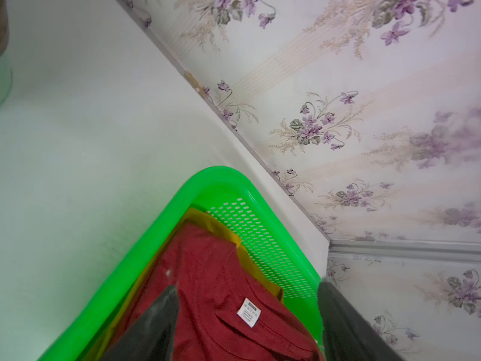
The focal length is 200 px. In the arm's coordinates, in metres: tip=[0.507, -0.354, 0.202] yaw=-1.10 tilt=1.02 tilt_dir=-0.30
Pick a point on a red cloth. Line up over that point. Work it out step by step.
Red cloth: at (199, 265)
Going straight down, the gripper lands at: (119, 251)
Gap right in the image ≈ 0.066 m
Gap up in the image ≈ -0.016 m
Image right, in the arm's axes = (cos(yaw), sin(yaw)) = (cos(-1.10), sin(-1.10)) = (0.454, -0.891)
Image up, in the arm's axes = (-sin(yaw), cos(yaw)) = (0.891, 0.454)
Move = gap right × image right + gap up × image up = 0.066 × (0.454, -0.891) + (-0.016) × (0.891, 0.454) = (0.016, -0.066) m
Target = tip + move = (0.507, -0.354) + (0.016, -0.066) = (0.523, -0.420) m
Distance to move = √(0.016² + (-0.066)²) = 0.068 m
Lined up before the move (within 0.02 m)? 0.068 ≥ 0.02, so no
